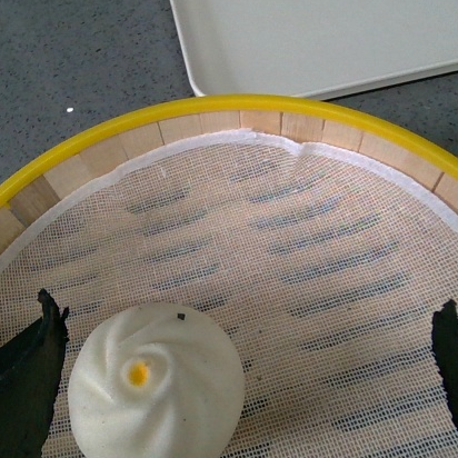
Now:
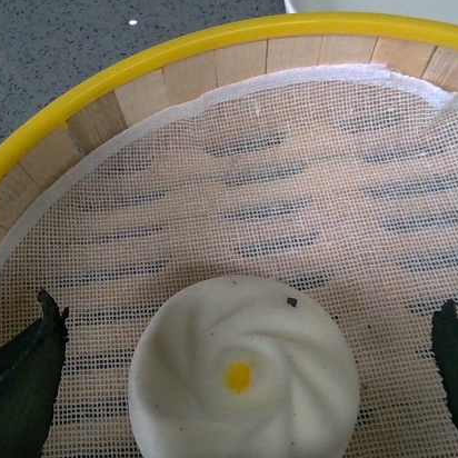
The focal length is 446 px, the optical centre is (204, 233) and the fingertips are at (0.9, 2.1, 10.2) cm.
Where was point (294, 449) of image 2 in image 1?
[185, 424]
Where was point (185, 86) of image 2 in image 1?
[101, 163]
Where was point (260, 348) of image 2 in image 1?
[154, 352]
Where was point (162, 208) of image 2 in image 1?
[95, 260]
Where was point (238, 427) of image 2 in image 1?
[141, 412]
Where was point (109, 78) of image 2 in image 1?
[38, 165]
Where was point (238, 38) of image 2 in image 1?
[134, 124]
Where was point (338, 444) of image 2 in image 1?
[222, 418]
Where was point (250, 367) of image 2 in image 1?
[147, 366]
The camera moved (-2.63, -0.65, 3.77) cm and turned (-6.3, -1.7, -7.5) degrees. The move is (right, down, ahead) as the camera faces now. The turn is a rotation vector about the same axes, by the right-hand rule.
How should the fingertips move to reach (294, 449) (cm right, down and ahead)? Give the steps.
Match in image 1: (185, 424)
Lens distortion: small
Corrected for the turn = (185, 424) rotated by (6.3, 1.7, 7.5) degrees = (178, 365)
Parallax in x = 178 − 294 = -116 px
Pixels from centre = 178 − 204 = -26 px
Depth = (focal length × move right − pixels from centre × move ahead) ÷ parallax = (446 × (-2.63) − (-26) × 3.77) ÷ (-116) = (-1172.98 − (-98.02)) ÷ (-116) = -1074.96 ÷ (-116) = 9.3 cm
Right of the camera = (x − centre x) × depth ÷ focal length = (294 − 204) × 9.3 ÷ 446 = 1.9 cm
Down from the camera = (y − centre y) × depth ÷ focal length = (449 − 233) × 9.3 ÷ 446 = 4.5 cm
From the fingertips = (right, down, depth) − fingertips = (1.9, 4.5, 9.3) − (0.9, 2.1, 10.2) = (1.0, 2.4, -0.9) cm
Between the fingers? maybe
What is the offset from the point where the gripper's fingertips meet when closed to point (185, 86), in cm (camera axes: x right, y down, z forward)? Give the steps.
Match in image 1: (101, 163)
Lens distortion: small
Corrected for the turn = (101, 163) rotated by (6.3, 1.7, 7.5) degrees = (126, 100)
Parallax in x = 126 − 185 = -59 px
Pixels from centre = 126 − 204 = -78 px
Depth = (focal length × move right − pixels from centre × move ahead) ÷ parallax = (446 × (-2.63) − (-78) × 3.77) ÷ (-59) = (-1172.98 − (-294.06)) ÷ (-59) = -878.92 ÷ (-59) = 14.9 cm
Right of the camera = (x − centre x) × depth ÷ focal length = (185 − 204) × 14.9 ÷ 446 = -0.6 cm
Down from the camera = (y − centre y) × depth ÷ focal length = (86 − 233) × 14.9 ÷ 446 = -4.9 cm
From the fingertips = (right, down, depth) − fingertips = (-0.6, -4.9, 14.9) − (0.9, 2.1, 10.2) = (-1.5, -7.0, 4.7) cm
Between the fingers? no
